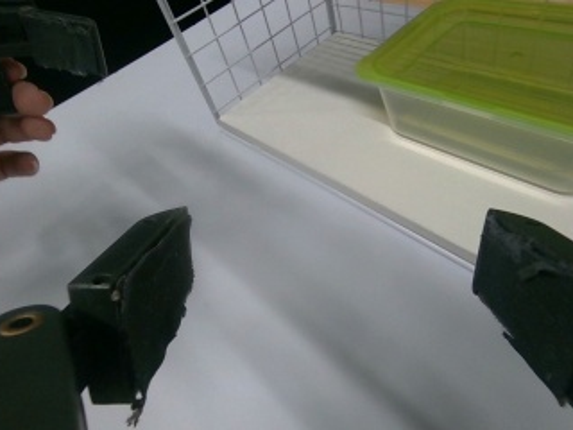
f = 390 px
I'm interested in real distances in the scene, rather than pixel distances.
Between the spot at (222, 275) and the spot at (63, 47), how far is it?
5.7 inches.
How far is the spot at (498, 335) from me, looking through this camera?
7.1 inches.
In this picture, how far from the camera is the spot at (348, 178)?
9.9 inches.
